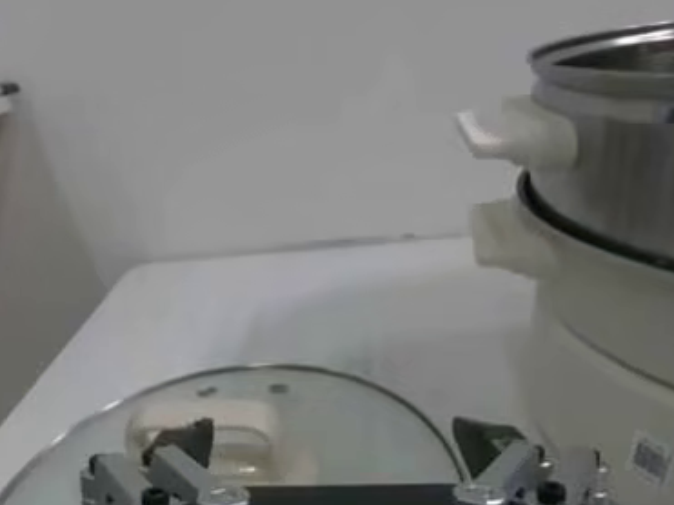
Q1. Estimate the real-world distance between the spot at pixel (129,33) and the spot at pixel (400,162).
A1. Approx. 12.2 in

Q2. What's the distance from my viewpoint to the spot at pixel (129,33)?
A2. Approx. 23.9 in

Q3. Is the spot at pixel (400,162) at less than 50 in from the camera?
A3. Yes

